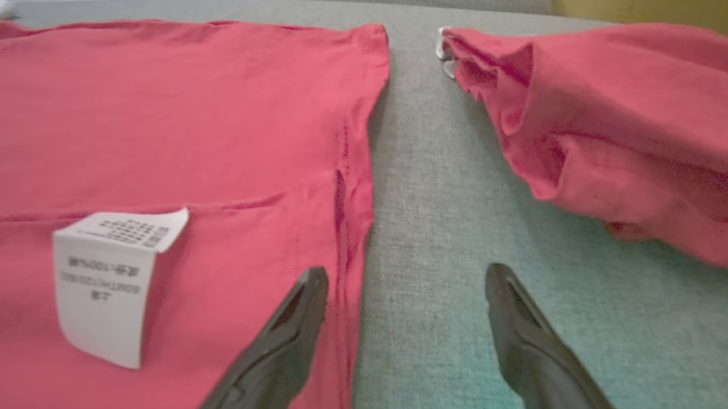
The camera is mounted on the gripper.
How much depth separates pixel (370, 401) from the hem at (356, 192) in centimeters? Round it. Tell me briefly.
Answer:
Looks like 5 cm.
In this image, which is closer: pixel (172, 295) or pixel (416, 74)? Tell me briefly.
Answer:
Looks like pixel (172, 295).
For this image, determine the depth of pixel (460, 140). Give it in centimeters. Round it. Tell me briefly.
Answer:
18 cm or so.
From pixel (510, 223), how far is the hem at (356, 192) in centimeters? Round it. Tell me briefly.
Answer:
Approximately 6 cm.
